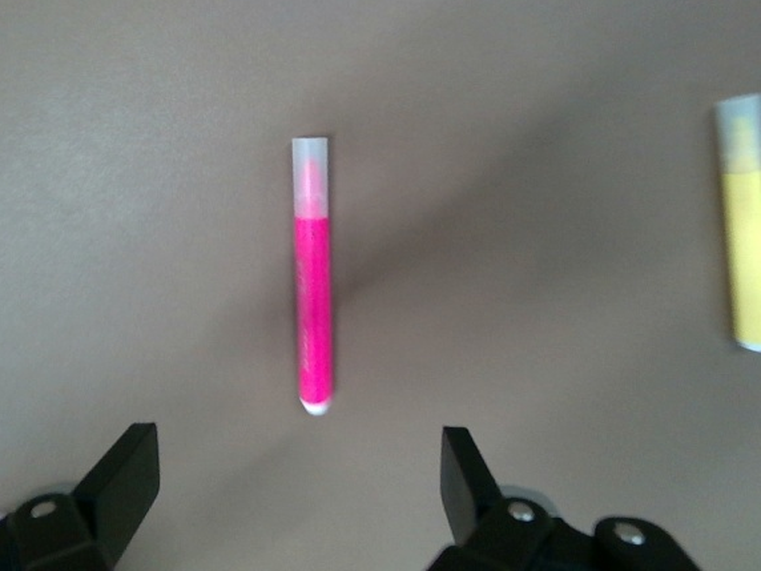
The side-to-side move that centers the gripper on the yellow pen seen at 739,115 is 20.2 cm to the right.
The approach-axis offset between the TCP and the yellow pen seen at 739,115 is 9.0 cm.
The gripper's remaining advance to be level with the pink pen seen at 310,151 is 7.7 cm.
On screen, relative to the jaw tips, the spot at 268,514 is lower.
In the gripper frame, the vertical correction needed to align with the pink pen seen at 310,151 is 9.7 cm up.
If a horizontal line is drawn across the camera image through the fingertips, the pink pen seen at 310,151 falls above it.
